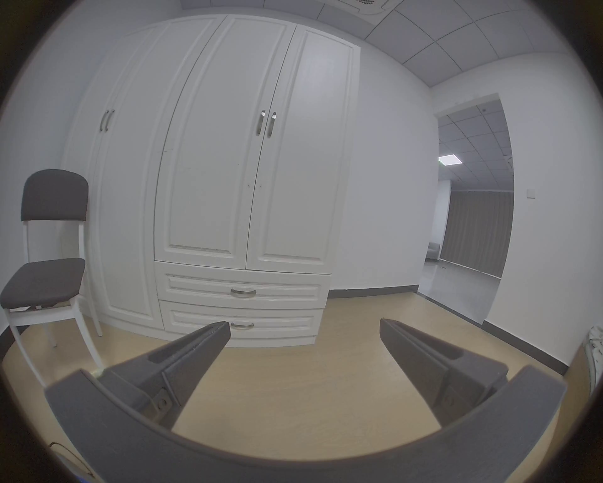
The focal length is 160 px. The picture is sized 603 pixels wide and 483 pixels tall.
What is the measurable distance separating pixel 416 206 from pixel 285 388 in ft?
6.584

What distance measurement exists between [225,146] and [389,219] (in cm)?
151.5

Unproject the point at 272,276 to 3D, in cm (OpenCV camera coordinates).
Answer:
(-12.5, 14.9, 68.5)

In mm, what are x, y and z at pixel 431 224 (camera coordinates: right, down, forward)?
(1653, -224, 1723)

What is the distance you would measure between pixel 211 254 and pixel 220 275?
0.091 m

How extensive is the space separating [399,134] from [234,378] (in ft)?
7.568

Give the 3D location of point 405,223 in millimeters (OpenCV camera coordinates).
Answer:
(1132, -202, 1581)

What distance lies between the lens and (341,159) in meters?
0.676

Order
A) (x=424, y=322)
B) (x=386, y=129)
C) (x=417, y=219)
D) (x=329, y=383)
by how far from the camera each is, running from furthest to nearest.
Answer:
(x=417, y=219), (x=386, y=129), (x=424, y=322), (x=329, y=383)

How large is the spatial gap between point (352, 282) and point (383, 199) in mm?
846

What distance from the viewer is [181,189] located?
0.523m

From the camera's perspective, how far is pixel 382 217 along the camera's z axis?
1465 mm

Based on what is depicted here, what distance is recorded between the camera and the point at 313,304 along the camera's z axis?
768mm

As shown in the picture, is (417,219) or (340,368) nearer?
(340,368)

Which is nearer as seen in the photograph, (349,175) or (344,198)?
(344,198)

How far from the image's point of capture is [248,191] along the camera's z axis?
0.599m

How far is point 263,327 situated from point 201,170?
2.434 ft

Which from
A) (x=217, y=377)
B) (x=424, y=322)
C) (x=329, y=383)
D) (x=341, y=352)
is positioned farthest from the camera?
(x=424, y=322)

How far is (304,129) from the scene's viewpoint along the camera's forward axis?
605mm

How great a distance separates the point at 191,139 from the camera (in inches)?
19.37

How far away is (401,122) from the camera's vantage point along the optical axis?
1341 mm

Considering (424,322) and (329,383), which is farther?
(424,322)

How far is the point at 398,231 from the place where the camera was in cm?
156.7
